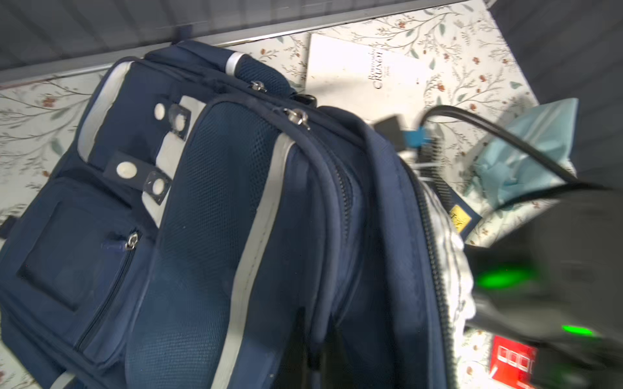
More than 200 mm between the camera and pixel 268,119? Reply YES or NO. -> NO.
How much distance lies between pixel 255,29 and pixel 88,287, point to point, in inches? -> 16.9 in.
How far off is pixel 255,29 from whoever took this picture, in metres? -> 0.402 m.
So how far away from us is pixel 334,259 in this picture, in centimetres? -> 7.7 cm.
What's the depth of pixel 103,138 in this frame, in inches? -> 7.8 in.
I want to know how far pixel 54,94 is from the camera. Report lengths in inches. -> 12.3 in.
